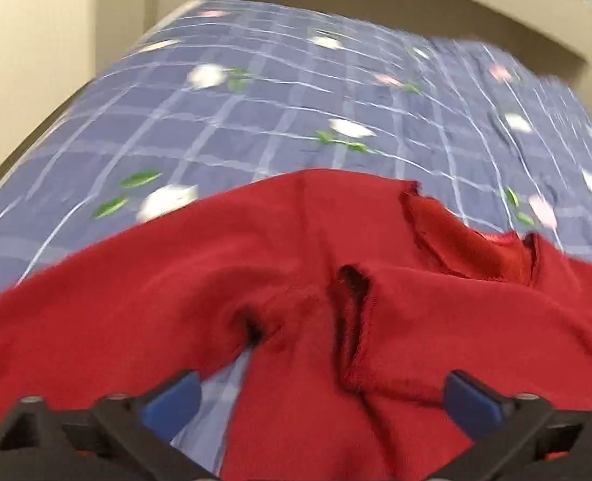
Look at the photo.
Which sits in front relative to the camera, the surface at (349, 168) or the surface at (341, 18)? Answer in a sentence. Weighing the surface at (349, 168) against the surface at (341, 18) for camera distance, the nearer is the surface at (349, 168).
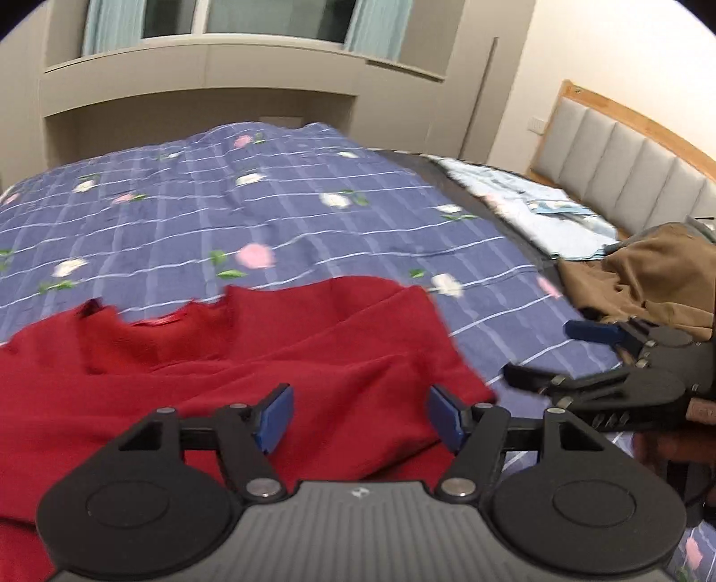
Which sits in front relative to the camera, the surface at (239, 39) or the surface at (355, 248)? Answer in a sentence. Weighing the surface at (239, 39) against the surface at (355, 248) for camera distance, the nearer is the surface at (355, 248).
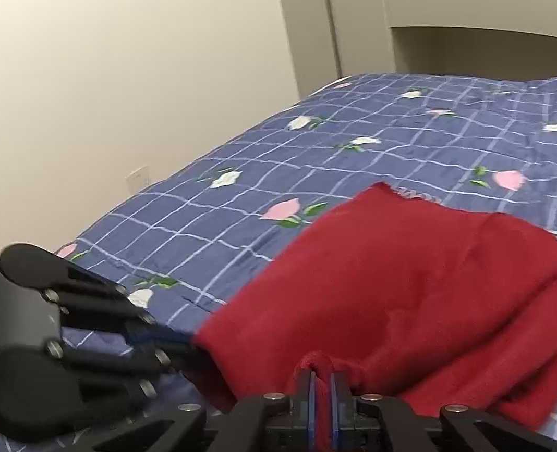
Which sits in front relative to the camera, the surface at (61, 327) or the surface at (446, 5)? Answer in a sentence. Weighing the surface at (61, 327) against the surface at (446, 5) for camera distance, the nearer is the surface at (61, 327).
